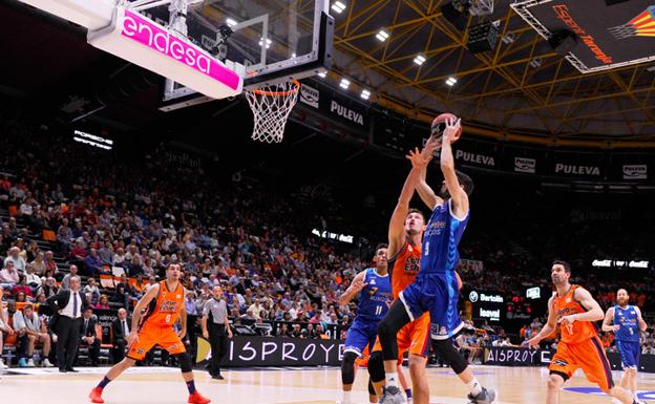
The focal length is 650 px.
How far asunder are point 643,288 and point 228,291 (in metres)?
25.8

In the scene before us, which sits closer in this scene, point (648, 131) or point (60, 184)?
point (60, 184)

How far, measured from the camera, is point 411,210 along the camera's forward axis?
636cm

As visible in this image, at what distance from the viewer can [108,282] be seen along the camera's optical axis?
16609 mm

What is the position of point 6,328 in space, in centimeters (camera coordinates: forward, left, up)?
(1184, 580, -230)

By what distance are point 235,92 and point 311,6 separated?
106 inches

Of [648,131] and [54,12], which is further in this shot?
[648,131]

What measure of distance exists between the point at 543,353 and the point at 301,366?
48.4 feet

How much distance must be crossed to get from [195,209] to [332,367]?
9422mm

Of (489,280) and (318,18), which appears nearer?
(318,18)

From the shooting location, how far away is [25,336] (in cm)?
1316

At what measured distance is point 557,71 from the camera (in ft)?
88.3

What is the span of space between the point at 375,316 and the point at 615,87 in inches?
1047

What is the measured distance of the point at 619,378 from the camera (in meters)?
21.1

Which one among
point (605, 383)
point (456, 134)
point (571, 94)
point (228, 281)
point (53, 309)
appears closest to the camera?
point (456, 134)

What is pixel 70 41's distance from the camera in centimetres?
1909

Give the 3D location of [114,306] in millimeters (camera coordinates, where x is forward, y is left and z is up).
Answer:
(15703, 5096, -2517)

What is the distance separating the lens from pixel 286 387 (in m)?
11.6

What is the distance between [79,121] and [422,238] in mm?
20685

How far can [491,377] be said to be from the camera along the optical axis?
17.6 m

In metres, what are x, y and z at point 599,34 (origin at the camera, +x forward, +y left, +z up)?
(17.02, -7.08, 4.36)

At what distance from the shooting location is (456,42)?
25906mm

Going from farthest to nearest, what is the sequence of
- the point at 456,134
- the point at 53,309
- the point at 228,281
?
the point at 228,281 → the point at 53,309 → the point at 456,134
